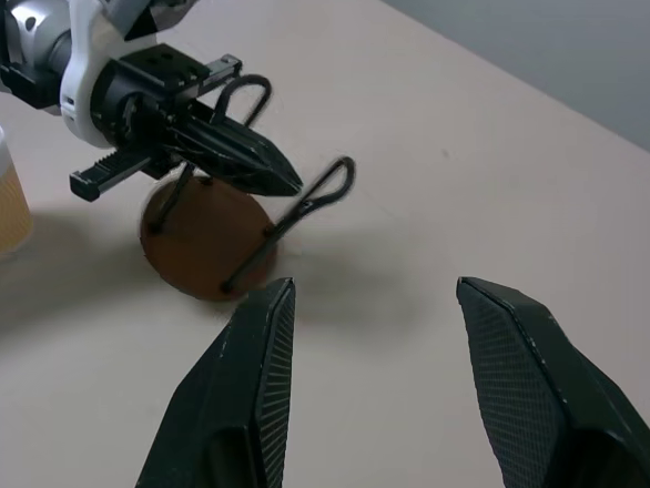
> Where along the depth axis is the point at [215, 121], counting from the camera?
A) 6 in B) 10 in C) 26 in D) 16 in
B
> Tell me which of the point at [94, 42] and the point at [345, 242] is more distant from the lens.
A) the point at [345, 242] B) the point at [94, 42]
A
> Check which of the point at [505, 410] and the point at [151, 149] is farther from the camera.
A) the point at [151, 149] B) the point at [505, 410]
A
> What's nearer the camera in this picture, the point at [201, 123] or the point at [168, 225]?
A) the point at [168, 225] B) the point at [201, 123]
B
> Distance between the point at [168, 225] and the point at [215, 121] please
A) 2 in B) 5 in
B
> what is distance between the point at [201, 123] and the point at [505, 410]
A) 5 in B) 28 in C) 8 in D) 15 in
C
